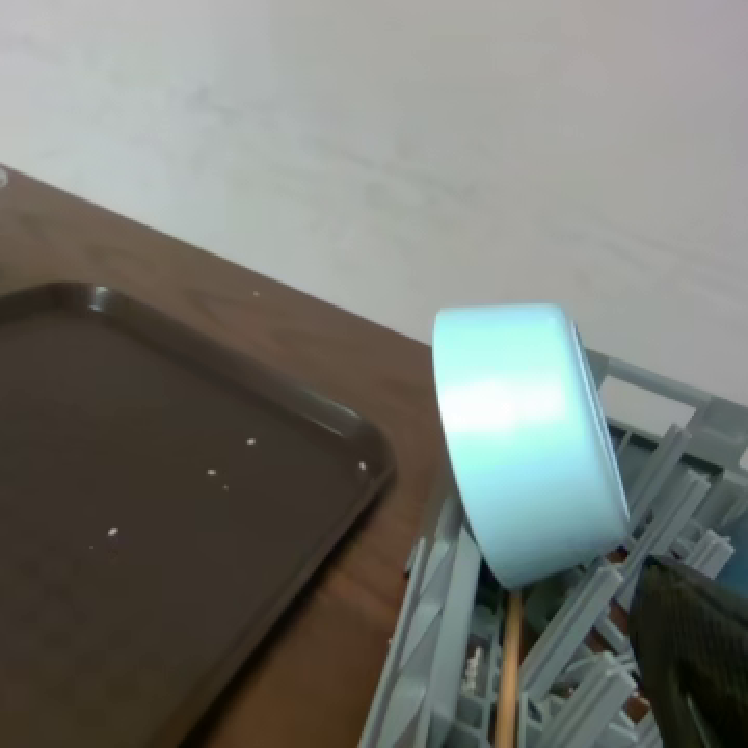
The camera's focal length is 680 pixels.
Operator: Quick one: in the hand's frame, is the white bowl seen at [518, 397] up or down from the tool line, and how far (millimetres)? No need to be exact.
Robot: Go 35 millimeters down.
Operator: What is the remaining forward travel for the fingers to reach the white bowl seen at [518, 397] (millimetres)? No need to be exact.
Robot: That'd be 137 millimeters.
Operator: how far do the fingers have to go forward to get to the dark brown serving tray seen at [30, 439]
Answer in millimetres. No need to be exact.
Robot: 254 millimeters ahead.
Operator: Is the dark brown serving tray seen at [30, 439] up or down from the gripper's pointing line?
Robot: Move down.
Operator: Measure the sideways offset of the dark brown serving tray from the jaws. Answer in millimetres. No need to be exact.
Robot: Close to 147 millimeters left.
